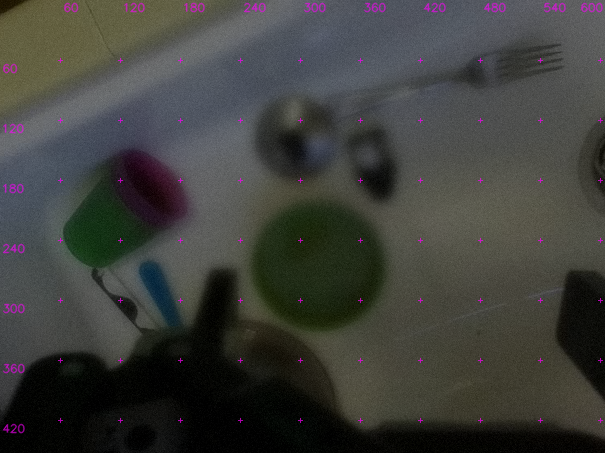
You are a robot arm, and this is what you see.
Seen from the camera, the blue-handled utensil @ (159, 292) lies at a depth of 60.3 cm.
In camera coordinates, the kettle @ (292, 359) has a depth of 55.7 cm.
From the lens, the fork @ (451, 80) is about 52.5 cm away.
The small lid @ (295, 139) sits 54.0 cm from the camera.
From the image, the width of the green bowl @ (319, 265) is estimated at 12.1 cm.
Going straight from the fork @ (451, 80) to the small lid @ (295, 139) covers 14.5 cm.
